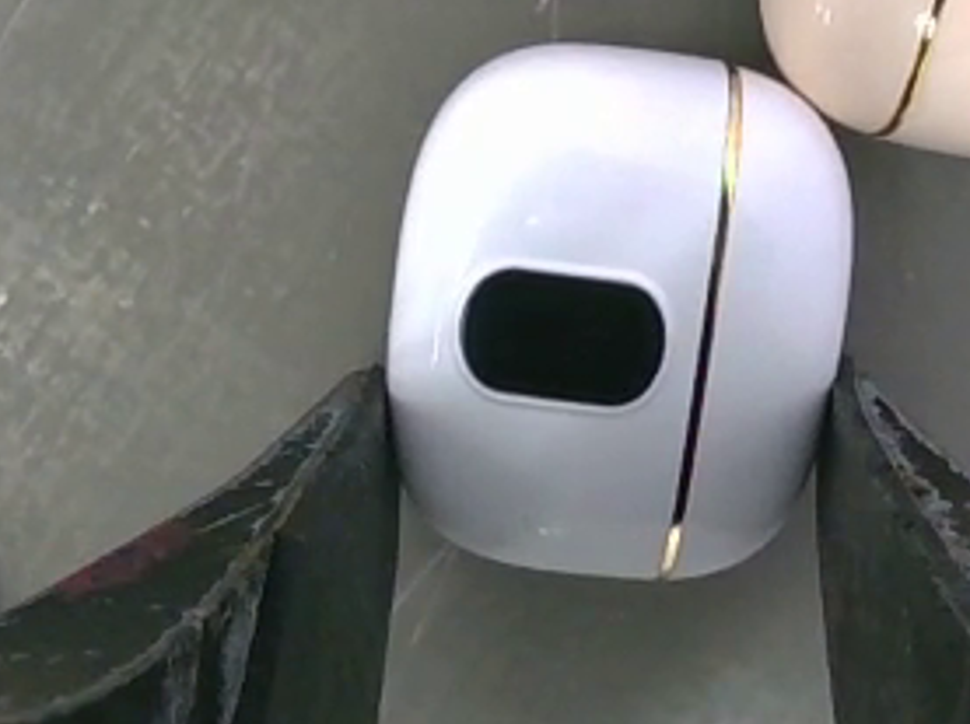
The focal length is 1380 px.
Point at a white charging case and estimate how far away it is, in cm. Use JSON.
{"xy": [625, 267], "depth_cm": 12.7}
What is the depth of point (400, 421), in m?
0.133
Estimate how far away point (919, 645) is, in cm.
9.5
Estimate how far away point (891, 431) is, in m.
0.124
